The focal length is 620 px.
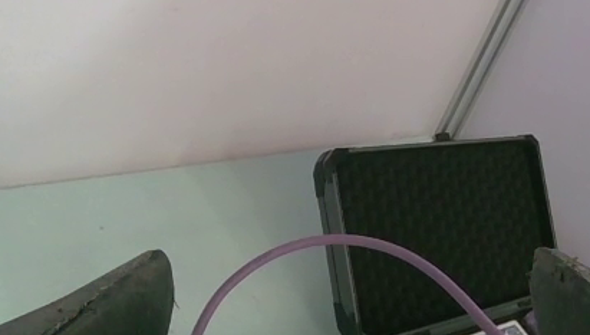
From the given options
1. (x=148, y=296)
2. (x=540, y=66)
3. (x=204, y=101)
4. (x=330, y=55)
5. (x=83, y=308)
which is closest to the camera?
(x=83, y=308)

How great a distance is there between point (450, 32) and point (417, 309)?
0.470 m

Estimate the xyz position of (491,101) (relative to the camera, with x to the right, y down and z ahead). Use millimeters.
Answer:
(339, -113, 1034)

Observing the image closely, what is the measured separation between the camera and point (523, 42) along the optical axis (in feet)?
3.172

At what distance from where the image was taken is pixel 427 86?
39.82 inches

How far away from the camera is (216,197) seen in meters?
0.827

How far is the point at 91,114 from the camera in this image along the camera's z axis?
0.742 metres

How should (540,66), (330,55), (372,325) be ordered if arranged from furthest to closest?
(540,66) → (330,55) → (372,325)

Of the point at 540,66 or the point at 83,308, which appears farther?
the point at 540,66

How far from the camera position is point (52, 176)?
0.772 metres

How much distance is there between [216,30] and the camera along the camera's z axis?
0.747 metres

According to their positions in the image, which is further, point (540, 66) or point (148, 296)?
point (540, 66)

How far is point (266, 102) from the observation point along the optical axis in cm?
86.2

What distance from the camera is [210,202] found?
32.16 inches

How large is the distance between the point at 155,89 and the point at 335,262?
30.5 centimetres

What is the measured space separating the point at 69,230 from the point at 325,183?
296 mm

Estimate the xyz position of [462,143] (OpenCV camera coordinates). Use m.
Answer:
(0.207, -0.030, 0.741)

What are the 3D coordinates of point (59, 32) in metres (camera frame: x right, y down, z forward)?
(-0.238, -0.137, 0.661)

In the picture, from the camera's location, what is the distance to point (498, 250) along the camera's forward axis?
0.748 meters

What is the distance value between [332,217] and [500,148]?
0.264m

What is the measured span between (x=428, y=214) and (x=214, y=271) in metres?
0.256

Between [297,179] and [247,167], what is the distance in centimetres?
7.4

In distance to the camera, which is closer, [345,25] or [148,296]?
[148,296]
